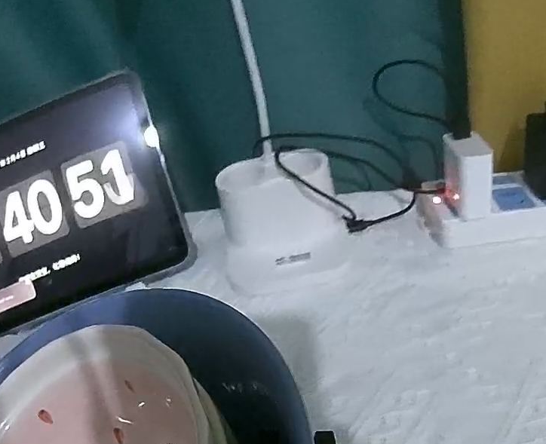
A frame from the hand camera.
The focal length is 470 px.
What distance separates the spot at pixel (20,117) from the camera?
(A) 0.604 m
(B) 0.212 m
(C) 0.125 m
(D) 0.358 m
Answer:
(D) 0.358 m
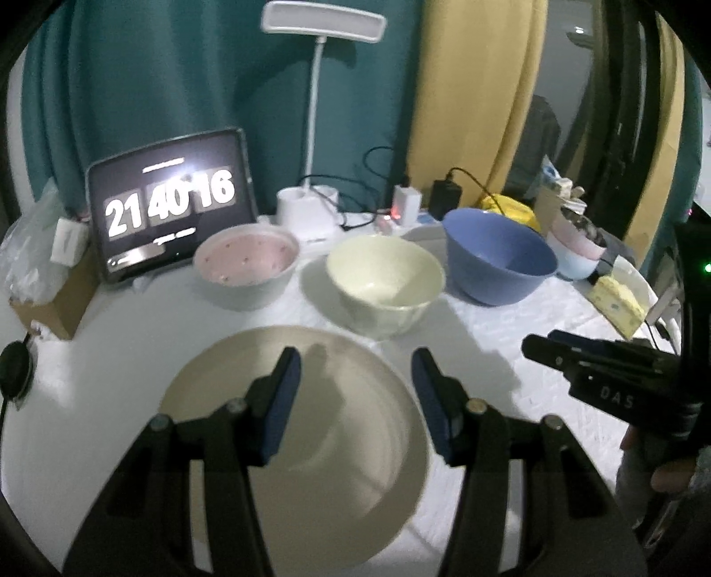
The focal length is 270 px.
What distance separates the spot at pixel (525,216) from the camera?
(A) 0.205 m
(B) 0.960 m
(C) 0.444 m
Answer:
(C) 0.444 m
